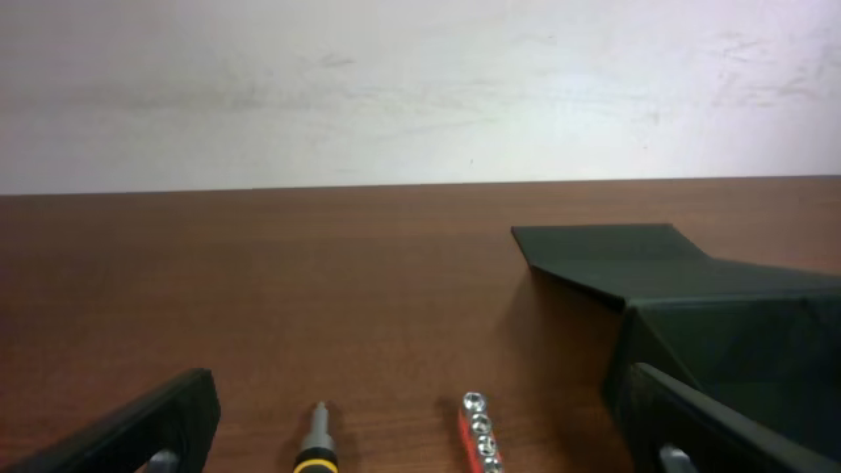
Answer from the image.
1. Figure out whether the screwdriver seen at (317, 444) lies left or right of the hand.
left
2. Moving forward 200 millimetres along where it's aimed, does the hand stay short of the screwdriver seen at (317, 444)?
nope
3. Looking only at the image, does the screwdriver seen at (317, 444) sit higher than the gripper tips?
nope
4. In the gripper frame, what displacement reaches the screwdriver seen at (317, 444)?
left 60 millimetres, down 145 millimetres and forward 98 millimetres
